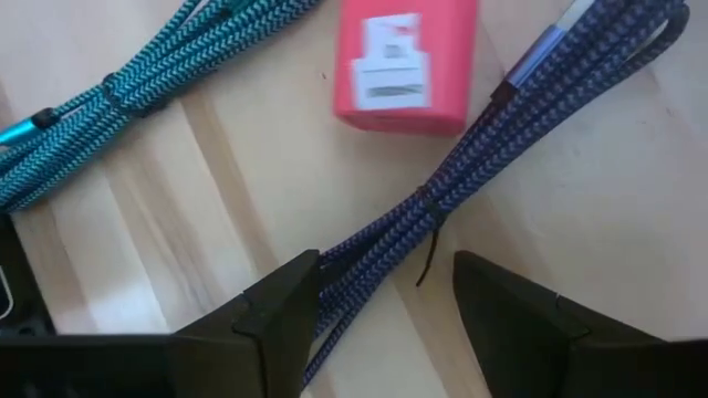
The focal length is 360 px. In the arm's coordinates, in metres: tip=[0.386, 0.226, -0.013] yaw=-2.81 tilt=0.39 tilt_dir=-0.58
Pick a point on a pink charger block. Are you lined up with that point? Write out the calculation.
Pink charger block: pixel (404, 63)
Going straight down, the gripper lands at: (390, 262)
Offset right in the image ≈ 0.007 m
Offset up in the image ≈ 0.049 m
Image right, in the arm's axes = (cos(yaw), sin(yaw)) = (cos(-2.81), sin(-2.81)) = (-0.946, -0.326)
Image up, in the arm's axes = (-sin(yaw), cos(yaw)) = (0.326, -0.946)
Move = offset right × image right + offset up × image up = 0.007 × (-0.946, -0.326) + 0.049 × (0.326, -0.946) = (0.009, -0.049) m
Goal = tip + move = (0.386, 0.226) + (0.009, -0.049) = (0.395, 0.177) m
Distance to move = √(0.009² + (-0.049)²) = 0.050 m
Lined up (within 0.02 m)? 0.050 ≥ 0.02, so no
